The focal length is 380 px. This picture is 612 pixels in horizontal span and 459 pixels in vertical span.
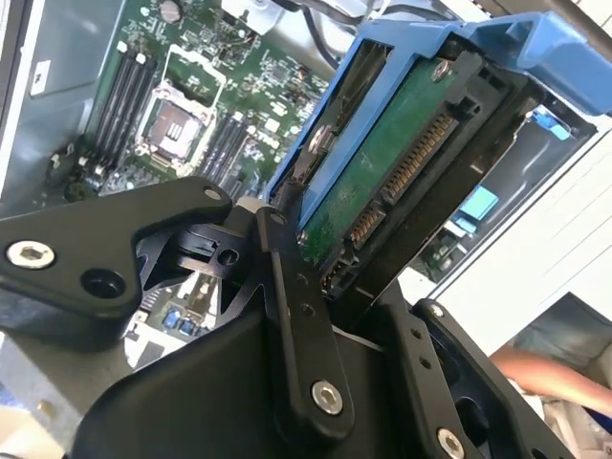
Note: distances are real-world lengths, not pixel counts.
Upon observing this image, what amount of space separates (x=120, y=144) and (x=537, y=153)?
46.4cm

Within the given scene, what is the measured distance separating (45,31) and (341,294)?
0.323 metres

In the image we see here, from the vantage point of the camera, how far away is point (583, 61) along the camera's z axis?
72mm

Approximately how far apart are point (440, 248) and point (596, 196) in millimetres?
288

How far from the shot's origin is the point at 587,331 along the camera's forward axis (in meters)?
1.058

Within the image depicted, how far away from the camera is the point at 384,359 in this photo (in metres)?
0.096

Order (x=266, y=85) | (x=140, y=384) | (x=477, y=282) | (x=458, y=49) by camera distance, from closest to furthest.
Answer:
(x=140, y=384) < (x=458, y=49) < (x=266, y=85) < (x=477, y=282)

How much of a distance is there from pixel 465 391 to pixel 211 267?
0.259 ft

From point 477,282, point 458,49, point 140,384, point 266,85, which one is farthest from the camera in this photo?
point 477,282

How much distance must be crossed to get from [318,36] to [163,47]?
172 millimetres

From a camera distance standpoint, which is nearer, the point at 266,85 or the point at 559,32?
the point at 559,32

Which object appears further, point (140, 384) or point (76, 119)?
point (76, 119)

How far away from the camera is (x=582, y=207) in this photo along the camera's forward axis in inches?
20.44

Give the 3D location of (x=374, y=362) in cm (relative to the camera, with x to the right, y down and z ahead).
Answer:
(1.7, 3.3, 9.3)

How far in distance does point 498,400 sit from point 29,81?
14.97 inches

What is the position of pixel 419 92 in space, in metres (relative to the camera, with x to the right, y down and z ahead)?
(0.031, -0.037, 0.103)

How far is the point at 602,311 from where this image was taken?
2.302 feet

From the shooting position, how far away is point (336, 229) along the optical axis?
116 mm

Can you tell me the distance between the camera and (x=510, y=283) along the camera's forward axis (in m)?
0.590

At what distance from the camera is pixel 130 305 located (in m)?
0.067

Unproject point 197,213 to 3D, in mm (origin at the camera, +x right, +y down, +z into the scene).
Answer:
(-29, -4, 102)

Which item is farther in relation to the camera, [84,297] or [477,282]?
[477,282]

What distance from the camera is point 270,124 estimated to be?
45.3 centimetres
